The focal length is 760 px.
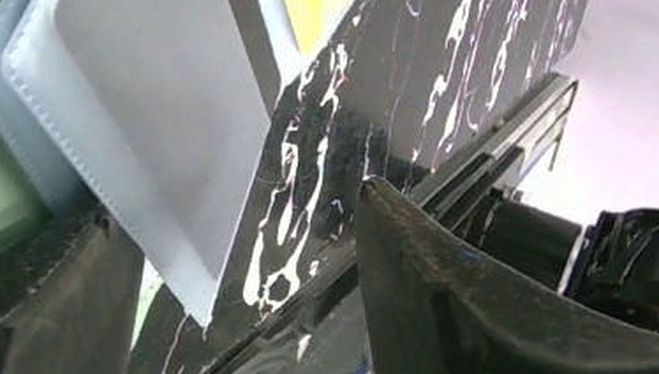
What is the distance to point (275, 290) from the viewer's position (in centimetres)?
25.2

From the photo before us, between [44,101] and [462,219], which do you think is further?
[462,219]

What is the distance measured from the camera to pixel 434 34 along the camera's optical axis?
30.8 cm

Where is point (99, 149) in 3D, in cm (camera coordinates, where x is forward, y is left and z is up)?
(12.2, 3.8, 0.6)

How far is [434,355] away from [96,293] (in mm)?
48

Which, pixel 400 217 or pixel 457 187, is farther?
pixel 457 187

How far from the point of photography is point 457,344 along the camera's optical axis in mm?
80

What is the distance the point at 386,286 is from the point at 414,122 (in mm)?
216

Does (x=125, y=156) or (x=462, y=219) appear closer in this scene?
(x=125, y=156)

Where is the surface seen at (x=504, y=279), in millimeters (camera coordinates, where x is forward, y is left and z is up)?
(97, -21, -11)

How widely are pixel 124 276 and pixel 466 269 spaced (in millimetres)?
60

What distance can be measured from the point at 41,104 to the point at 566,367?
0.080 metres

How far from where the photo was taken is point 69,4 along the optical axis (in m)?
0.104

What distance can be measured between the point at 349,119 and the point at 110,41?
0.480 ft

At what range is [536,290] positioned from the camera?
9.6cm

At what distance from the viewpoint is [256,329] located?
0.254 m

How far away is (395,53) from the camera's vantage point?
0.901ft

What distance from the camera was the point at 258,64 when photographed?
170 millimetres

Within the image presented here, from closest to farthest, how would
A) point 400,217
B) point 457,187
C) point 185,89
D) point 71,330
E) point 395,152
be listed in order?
point 71,330, point 400,217, point 185,89, point 395,152, point 457,187

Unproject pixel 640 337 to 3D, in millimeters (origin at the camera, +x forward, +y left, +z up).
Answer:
(74, -28, -14)

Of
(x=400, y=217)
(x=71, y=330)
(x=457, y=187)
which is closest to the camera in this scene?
(x=71, y=330)

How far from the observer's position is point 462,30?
342 millimetres

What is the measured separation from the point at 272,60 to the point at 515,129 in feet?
1.302
